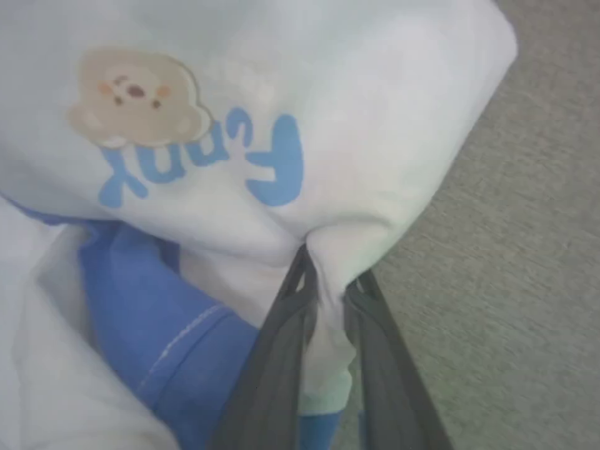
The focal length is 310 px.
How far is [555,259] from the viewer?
0.326 feet

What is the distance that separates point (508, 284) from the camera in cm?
10.1

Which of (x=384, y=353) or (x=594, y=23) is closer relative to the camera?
(x=384, y=353)

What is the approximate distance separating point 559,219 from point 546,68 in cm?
6.0

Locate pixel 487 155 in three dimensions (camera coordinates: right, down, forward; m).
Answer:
(0.069, -0.026, 0.109)

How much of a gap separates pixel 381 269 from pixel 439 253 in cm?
2.1

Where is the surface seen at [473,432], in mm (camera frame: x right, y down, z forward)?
(57, 68, 96)

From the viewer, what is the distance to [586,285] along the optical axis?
97 mm

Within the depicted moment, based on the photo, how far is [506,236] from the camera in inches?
4.06

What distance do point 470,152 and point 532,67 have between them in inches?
1.73

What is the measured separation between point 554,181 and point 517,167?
1.4cm

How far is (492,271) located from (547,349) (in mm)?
30

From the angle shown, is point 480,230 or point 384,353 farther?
point 480,230

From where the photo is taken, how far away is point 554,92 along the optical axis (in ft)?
0.36

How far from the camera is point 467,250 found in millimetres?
104

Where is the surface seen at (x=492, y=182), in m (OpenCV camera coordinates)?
(0.069, -0.015, 0.107)

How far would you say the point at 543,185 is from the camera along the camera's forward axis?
0.341ft

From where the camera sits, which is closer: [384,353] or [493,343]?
[384,353]

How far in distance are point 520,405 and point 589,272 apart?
5.1cm

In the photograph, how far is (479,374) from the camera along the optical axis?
98 millimetres

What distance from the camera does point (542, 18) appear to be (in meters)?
0.11
